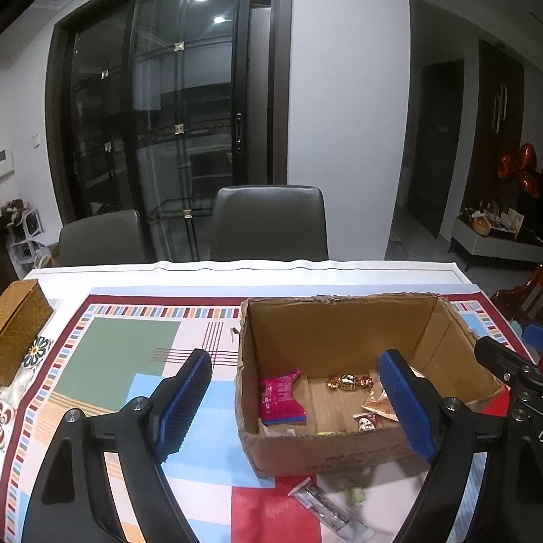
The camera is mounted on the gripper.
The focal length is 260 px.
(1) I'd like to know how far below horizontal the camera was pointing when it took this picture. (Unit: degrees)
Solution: 32°
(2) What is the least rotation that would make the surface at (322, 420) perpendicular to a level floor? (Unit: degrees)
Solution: 88°
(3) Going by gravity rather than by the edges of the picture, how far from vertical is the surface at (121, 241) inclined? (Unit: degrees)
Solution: 29°
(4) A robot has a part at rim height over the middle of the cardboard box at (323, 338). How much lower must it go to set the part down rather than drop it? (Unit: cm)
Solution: 14 cm
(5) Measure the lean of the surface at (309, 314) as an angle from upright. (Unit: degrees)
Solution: 1°
